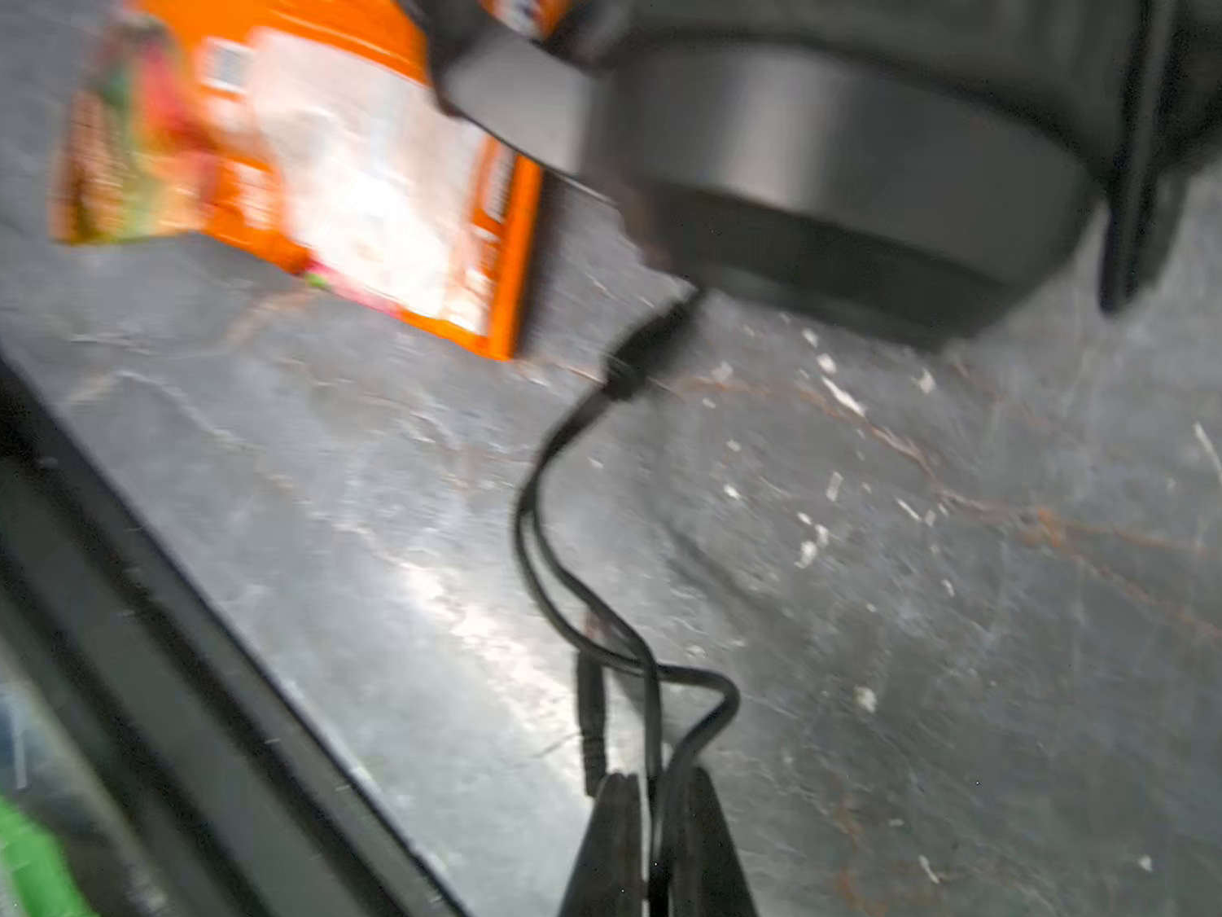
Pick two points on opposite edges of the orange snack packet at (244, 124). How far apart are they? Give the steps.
Physical size: about 13.7 cm
Edge pixels: (85, 81), (537, 205)
Size in the image = sqrt((537 - 85)^2 + (205 - 81)^2) = 469 px
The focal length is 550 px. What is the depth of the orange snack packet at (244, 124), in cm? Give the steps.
Distance = focal length * physical size / size in the image = 550 * 13.7 / 469 = 16.1 cm
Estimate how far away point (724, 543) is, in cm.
15.8
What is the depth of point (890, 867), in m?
0.14
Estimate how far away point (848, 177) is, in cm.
7.5
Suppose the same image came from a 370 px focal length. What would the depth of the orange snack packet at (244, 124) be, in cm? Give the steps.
Distance = focal length * physical size / size in the image = 370 * 13.7 / 469 = 10.8 cm
